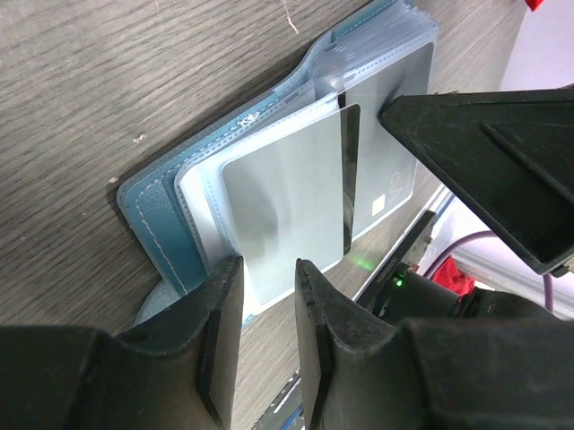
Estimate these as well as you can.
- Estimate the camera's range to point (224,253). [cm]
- Approximately 13.4 cm.
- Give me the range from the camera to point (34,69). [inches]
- 2.9 in or so.
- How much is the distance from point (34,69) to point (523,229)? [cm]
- ~15.3 cm
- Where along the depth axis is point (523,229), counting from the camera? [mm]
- About 140 mm from the camera.
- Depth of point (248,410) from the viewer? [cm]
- 24.1 cm.
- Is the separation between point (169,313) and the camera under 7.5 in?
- Yes.
